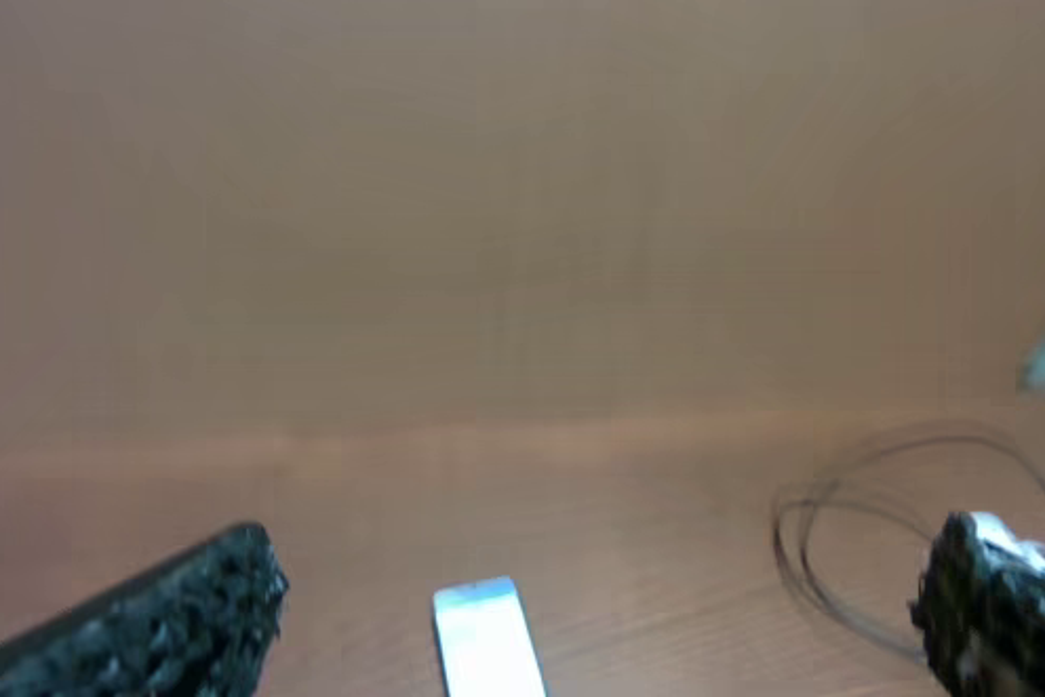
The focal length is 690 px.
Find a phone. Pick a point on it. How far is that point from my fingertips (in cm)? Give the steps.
Where the fingertips would meet: at (606, 561), depth: about 9.5 cm
Phone: at (487, 651), depth: about 56.4 cm
Forward = object depth - fingertip depth = 56.4 - 9.5 = 46.9 cm
Right of the fingertips: about -10.3 cm
Down from the fingertips: about 24.1 cm
Straight-line distance = sqrt(forward^2 + right^2 + down^2) = sqrt(46.9^2 + (-10.3)^2 + 24.1^2) = 53.7 cm
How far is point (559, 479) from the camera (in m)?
0.745
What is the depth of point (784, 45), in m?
0.656
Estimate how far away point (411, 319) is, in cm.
70.9
